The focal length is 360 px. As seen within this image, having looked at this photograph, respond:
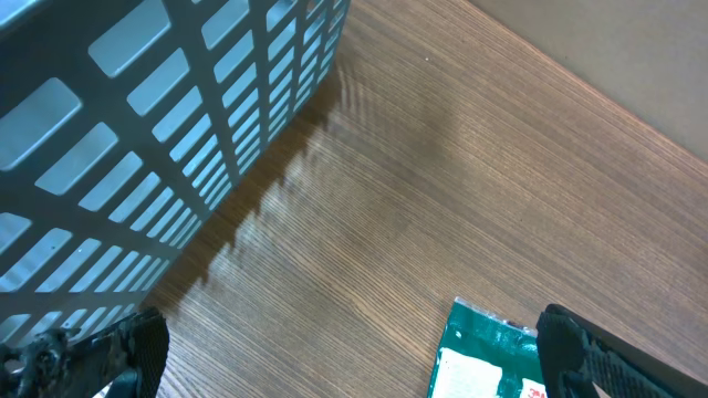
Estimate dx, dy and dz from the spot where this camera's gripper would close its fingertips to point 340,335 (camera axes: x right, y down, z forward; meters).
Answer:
(-0.012, 0.083, 0.213)

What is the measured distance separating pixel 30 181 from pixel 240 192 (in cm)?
23.2

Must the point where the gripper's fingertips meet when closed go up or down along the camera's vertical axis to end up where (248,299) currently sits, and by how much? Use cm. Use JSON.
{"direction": "down", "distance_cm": 5.1}

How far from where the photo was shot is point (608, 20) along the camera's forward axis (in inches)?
14.73

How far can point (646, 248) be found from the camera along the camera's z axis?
37.6 cm

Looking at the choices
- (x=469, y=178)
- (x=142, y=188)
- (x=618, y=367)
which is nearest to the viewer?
(x=618, y=367)

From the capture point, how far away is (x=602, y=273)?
0.360 meters

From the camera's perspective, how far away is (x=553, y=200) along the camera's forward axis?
1.242ft

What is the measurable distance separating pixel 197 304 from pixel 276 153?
0.154 m

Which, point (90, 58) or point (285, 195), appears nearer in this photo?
point (90, 58)

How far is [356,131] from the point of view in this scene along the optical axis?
373 millimetres

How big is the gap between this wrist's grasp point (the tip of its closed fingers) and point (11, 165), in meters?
0.101

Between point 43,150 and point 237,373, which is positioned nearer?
point 43,150

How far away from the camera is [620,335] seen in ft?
1.123

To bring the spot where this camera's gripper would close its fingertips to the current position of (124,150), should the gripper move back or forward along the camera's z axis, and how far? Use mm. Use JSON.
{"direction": "forward", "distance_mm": 40}

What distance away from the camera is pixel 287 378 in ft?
0.961

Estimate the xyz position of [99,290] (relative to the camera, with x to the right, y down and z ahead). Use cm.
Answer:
(-13.3, 4.7, 18.4)

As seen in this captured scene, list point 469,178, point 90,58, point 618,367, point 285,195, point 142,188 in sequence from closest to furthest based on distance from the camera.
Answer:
point 618,367 < point 90,58 < point 142,188 < point 285,195 < point 469,178

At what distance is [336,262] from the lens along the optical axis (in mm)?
328

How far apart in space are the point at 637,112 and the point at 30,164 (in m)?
0.551

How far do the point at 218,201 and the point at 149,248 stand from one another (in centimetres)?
7.6

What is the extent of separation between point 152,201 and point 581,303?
1.236 ft

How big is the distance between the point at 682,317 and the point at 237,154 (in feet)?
1.474

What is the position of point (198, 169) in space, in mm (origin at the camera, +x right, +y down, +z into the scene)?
(-91, -18, 207)

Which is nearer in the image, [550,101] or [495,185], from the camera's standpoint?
[495,185]

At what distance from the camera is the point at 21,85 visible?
8.6cm

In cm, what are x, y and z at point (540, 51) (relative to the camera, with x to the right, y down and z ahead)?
(22.9, -18.5, 44.3)
